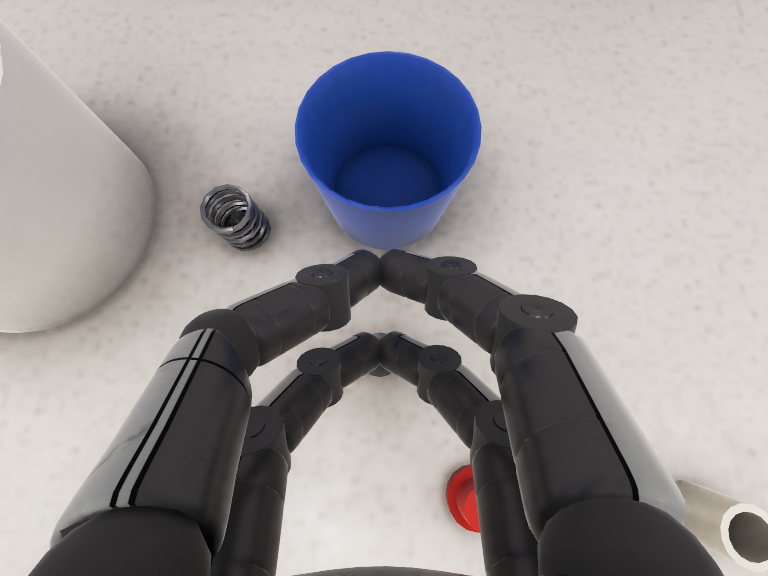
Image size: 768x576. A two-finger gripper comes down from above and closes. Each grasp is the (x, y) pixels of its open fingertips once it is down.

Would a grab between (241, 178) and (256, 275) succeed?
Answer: Yes

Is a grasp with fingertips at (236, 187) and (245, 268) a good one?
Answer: Yes

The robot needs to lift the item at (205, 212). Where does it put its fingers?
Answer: [[210, 254], [276, 199]]

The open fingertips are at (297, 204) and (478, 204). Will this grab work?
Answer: Yes

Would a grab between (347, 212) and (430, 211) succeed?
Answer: No

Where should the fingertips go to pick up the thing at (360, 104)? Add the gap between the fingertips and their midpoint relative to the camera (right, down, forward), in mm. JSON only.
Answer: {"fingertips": [[311, 194], [463, 196]], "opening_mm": 90, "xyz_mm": [2, -55, 202]}

